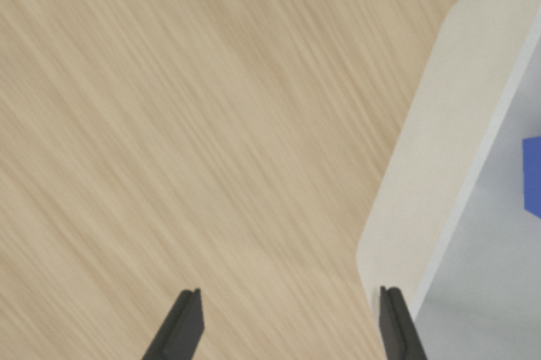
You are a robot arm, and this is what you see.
<question>Which one is less far from the gripper tips: point (285,338) or the bin at (498,251)?</question>
<answer>point (285,338)</answer>
<question>Which one is less far from the gripper tips: point (67,94) or point (304,65)?</question>
<answer>point (304,65)</answer>
